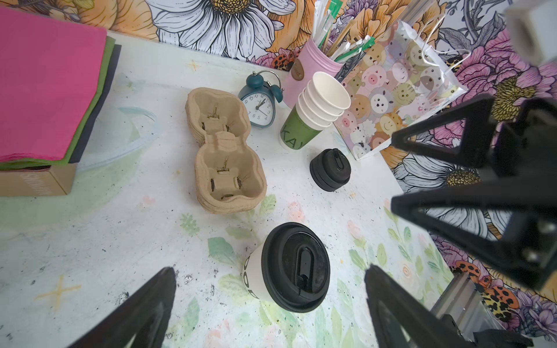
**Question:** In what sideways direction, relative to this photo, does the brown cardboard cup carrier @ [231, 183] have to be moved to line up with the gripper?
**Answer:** Right

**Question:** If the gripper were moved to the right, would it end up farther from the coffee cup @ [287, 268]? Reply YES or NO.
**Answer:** NO

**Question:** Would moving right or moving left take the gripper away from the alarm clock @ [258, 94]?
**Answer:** Right

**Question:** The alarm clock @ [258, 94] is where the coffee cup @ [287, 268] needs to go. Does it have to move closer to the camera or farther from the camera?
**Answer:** Farther

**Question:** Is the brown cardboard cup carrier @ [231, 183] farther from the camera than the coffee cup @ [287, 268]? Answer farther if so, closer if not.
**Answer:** Farther

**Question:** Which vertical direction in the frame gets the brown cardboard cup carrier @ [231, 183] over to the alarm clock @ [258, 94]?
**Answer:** Up

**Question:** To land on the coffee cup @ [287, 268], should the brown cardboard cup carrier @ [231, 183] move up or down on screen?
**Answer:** Down

